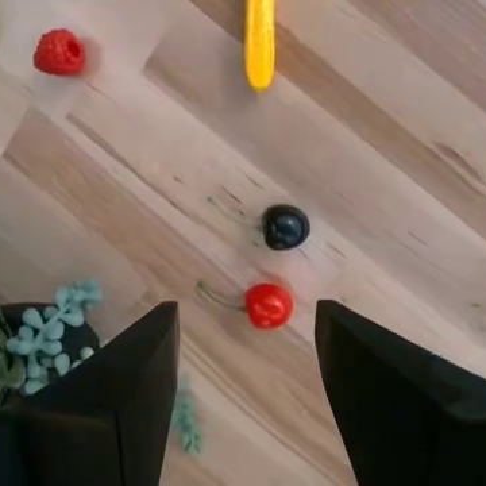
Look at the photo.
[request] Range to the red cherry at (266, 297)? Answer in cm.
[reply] 24 cm
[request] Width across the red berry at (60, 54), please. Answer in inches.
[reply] 1 in
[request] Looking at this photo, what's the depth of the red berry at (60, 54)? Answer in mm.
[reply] 219 mm
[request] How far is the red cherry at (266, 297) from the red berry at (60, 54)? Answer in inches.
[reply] 6 in
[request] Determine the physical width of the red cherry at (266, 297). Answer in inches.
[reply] 1 in
